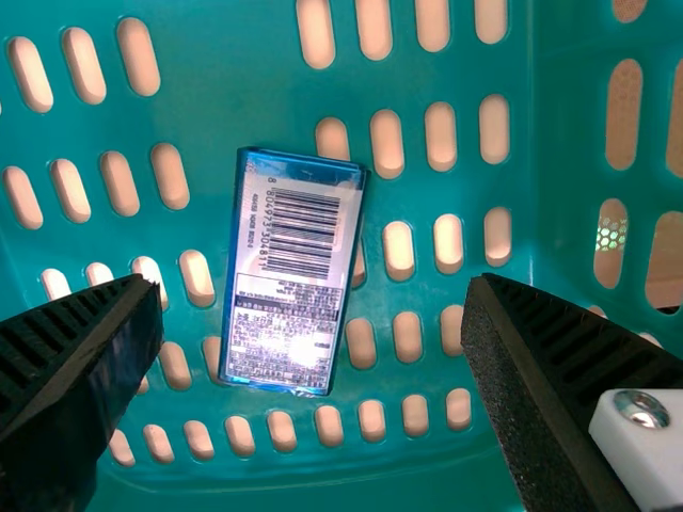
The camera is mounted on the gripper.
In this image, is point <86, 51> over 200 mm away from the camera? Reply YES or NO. NO
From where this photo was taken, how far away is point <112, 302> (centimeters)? Estimated at 10.0 cm.
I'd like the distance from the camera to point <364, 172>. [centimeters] It's roughly 12.9 cm from the lens.
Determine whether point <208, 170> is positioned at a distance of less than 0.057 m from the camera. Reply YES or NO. NO
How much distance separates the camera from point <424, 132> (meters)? I'd estimate 0.137 m.
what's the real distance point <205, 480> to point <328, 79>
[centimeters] About 17.5 cm, straight-line.
